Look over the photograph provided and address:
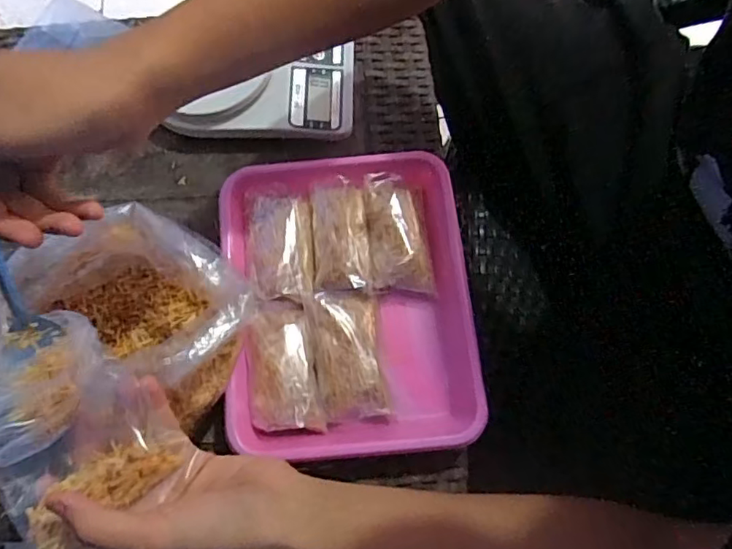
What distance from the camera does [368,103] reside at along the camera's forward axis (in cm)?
48.4

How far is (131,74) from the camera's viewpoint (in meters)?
0.246

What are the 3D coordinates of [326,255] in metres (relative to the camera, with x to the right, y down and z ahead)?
(-0.029, -0.014, 0.412)

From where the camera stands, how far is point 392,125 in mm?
481

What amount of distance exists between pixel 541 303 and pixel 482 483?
0.610 ft

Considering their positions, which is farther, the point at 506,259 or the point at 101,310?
the point at 506,259

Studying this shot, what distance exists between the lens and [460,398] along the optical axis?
0.404 metres

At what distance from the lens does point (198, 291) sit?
0.379 meters

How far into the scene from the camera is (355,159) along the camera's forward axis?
43.0 cm

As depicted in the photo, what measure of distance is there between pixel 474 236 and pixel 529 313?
3.79 inches

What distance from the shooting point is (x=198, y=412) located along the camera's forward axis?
360mm

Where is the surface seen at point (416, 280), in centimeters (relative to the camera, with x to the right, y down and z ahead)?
(3.8, 0.5, 41.8)

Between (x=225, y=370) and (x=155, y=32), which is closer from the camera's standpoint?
(x=155, y=32)

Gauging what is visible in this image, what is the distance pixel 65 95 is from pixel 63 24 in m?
0.342

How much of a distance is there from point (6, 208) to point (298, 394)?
0.692ft

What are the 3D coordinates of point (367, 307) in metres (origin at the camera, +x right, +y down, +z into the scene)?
(0.001, 0.025, 0.413)

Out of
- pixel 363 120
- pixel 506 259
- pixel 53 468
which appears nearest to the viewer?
pixel 53 468

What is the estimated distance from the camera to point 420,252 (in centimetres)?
41.9

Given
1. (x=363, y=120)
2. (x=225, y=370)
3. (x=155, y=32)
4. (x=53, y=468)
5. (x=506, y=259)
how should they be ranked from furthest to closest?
(x=506, y=259) > (x=363, y=120) > (x=225, y=370) > (x=53, y=468) > (x=155, y=32)

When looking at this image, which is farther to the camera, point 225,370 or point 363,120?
point 363,120

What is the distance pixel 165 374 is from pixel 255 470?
79 millimetres

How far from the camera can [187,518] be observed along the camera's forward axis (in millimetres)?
259

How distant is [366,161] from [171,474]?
0.259 meters
